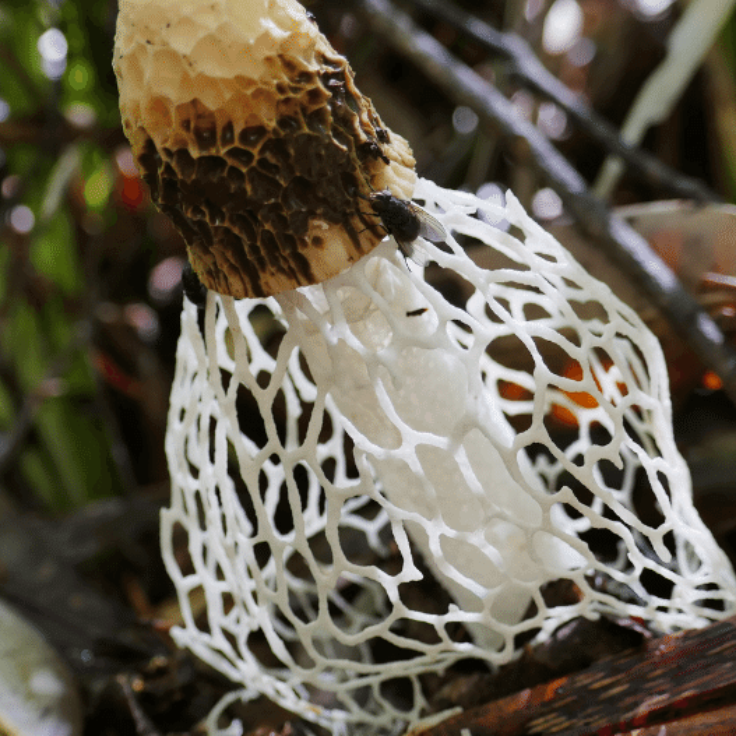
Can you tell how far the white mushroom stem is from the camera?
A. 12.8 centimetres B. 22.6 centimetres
B

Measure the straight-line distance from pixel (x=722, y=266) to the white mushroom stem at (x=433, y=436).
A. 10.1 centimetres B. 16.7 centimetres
A

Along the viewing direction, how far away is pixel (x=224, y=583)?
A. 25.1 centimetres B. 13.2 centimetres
A

